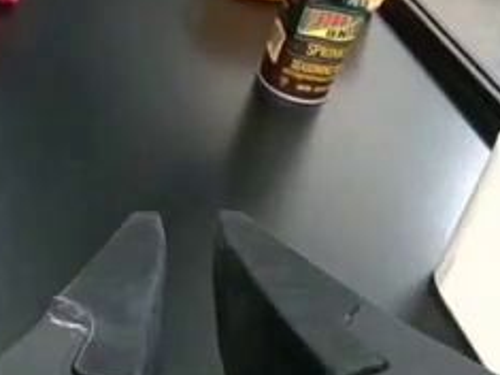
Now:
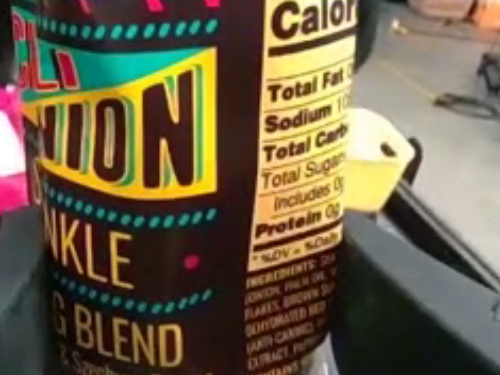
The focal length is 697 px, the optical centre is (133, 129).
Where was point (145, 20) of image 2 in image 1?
moved
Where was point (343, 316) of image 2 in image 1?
on the gripper
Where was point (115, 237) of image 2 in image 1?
moved
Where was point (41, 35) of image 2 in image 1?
moved
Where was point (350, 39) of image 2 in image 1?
moved
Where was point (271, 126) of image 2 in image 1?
moved
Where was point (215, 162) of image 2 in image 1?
out of view
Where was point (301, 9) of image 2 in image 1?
moved
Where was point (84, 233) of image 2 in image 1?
moved
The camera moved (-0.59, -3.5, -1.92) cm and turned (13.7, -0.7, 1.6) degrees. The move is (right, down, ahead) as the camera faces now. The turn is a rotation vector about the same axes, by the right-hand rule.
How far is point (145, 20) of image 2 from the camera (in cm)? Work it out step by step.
Same point in image 1: it moved, so can't triangulate
Depth ≈ 7.6 cm
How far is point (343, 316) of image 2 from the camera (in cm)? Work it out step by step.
Same point in image 1: it moves with the camera, so can't triangulate
Depth ≈ 9.1 cm
